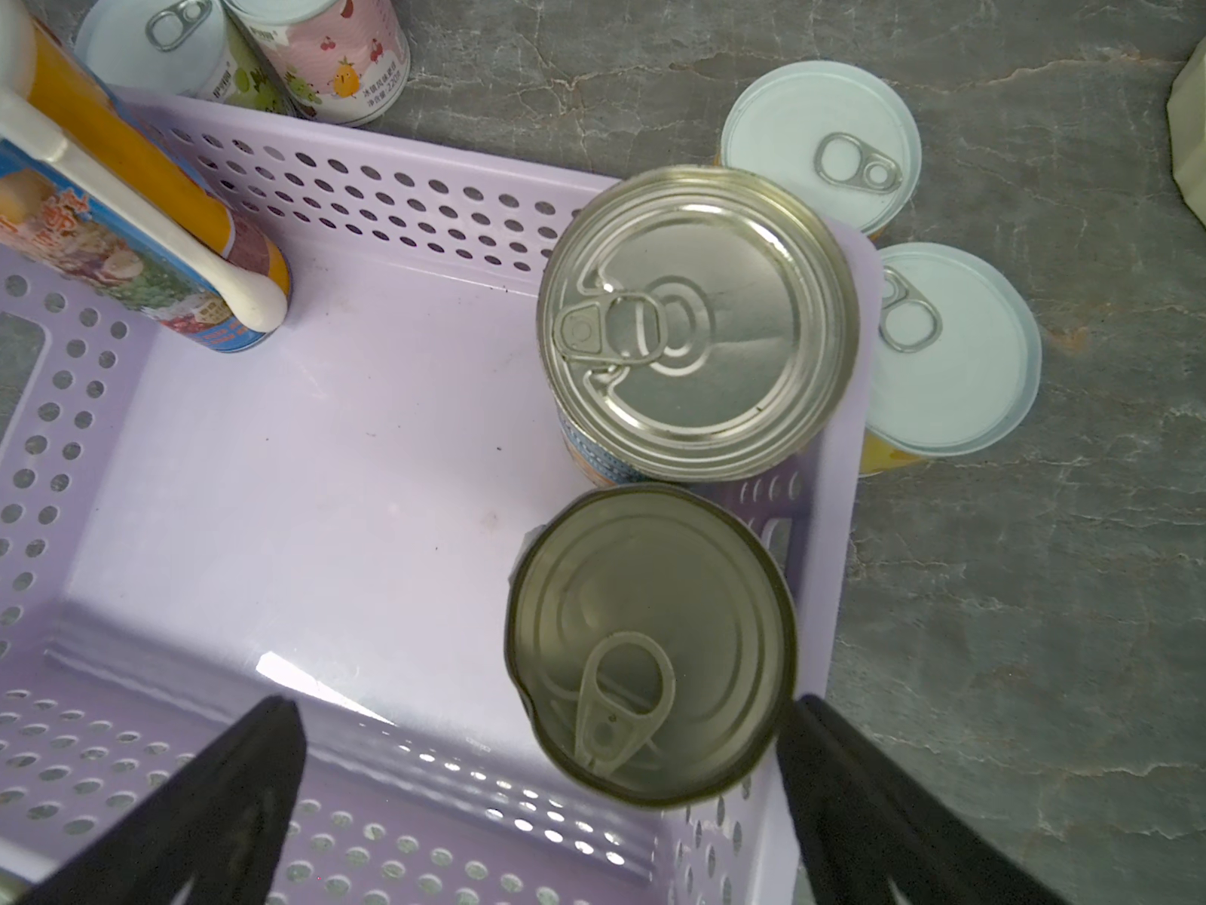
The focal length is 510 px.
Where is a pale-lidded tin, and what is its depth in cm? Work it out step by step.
Position in the image: (695, 299)
Edge pixels: (539, 332), (857, 314)
Apparent size = √((857 − 539)² + (332 − 314)²) = 319 px
Physical size ≈ 8.4 cm
Distance from the camera = focal length × physical size ÷ apparent size = 510 × 8.4 ÷ 319 = 13.4 cm
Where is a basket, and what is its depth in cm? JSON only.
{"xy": [233, 526], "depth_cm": 25.4}
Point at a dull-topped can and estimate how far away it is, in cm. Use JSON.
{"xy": [333, 45], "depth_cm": 24.6}
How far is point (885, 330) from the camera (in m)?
0.185
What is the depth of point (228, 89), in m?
0.239
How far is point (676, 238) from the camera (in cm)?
14.1
